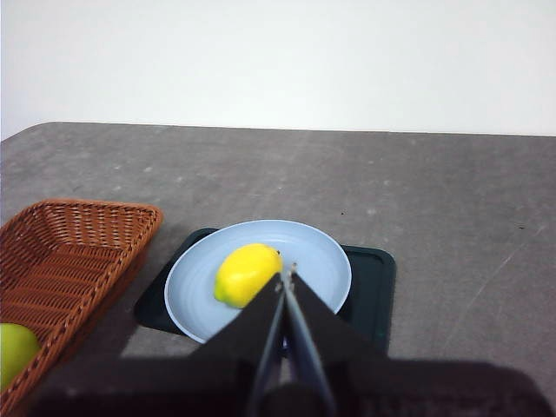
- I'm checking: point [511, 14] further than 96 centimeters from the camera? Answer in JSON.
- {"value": false}
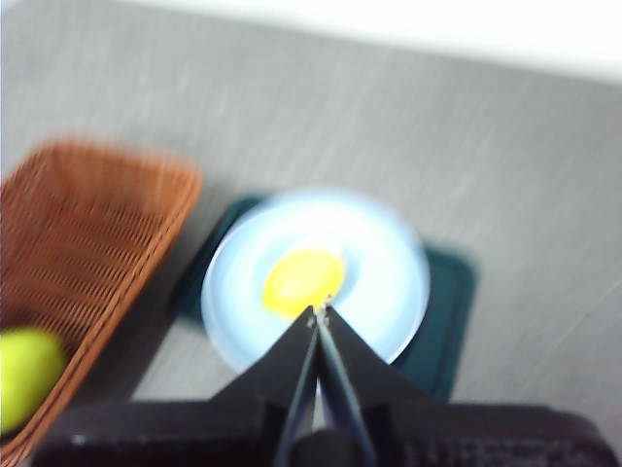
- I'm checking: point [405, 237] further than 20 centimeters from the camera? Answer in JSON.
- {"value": true}
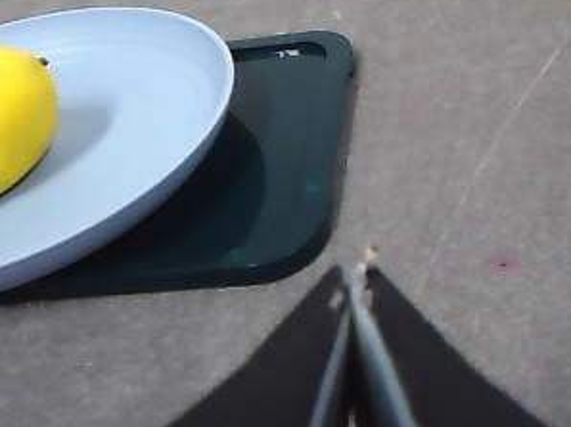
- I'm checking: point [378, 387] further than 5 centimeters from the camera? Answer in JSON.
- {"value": true}
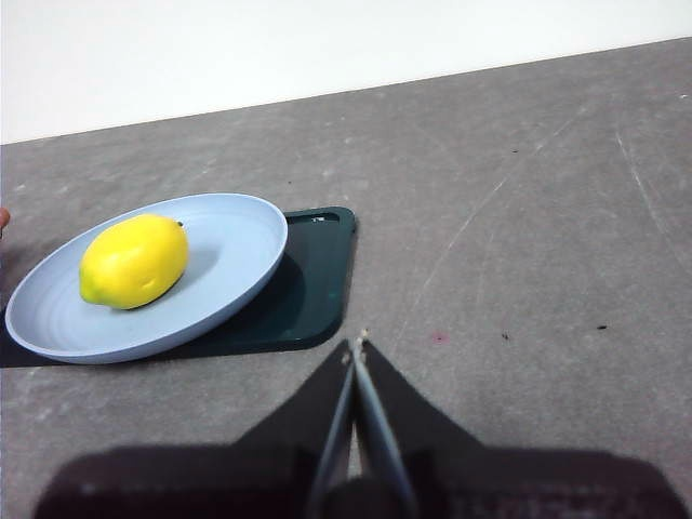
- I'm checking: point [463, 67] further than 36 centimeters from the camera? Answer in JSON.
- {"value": true}
